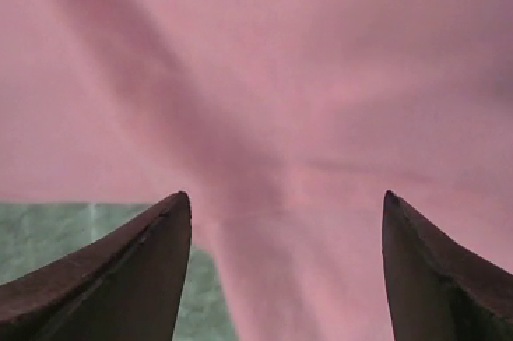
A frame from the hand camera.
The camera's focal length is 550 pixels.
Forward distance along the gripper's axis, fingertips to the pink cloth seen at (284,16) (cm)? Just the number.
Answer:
7.3
